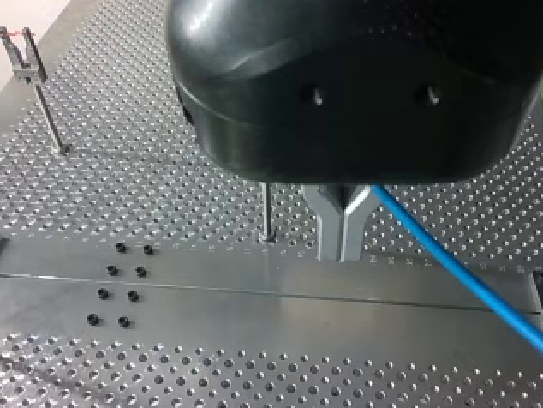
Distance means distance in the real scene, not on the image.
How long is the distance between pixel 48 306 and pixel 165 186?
0.632 feet

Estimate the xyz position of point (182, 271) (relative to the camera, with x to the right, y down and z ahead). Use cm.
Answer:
(-9.4, 7.2, 55.6)

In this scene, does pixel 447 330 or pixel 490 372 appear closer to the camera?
pixel 490 372

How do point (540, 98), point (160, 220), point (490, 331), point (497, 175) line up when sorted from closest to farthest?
point (490, 331)
point (160, 220)
point (497, 175)
point (540, 98)

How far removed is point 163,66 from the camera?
0.830 m

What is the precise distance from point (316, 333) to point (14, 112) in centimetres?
53.2

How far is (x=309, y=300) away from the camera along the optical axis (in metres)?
0.529

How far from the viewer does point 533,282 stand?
538 mm

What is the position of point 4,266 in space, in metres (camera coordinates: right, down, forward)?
(-0.280, 0.066, 0.565)

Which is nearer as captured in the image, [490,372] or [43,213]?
[490,372]

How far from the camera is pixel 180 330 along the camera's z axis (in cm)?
50.8

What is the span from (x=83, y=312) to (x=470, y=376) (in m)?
0.376

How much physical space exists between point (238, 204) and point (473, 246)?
27.5cm

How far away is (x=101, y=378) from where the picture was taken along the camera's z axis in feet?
1.563

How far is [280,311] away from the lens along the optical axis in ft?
1.709

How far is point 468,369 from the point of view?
1.557ft

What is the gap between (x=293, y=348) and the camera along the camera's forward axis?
492 mm

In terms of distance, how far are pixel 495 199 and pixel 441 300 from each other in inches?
6.95

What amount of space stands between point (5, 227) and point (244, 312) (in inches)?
11.58

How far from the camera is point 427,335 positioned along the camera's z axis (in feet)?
1.640

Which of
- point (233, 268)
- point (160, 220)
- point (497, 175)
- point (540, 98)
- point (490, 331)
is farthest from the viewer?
point (540, 98)

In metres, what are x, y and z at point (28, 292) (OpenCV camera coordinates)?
(-0.246, 0.090, 0.541)

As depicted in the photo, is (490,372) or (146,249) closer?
(490,372)
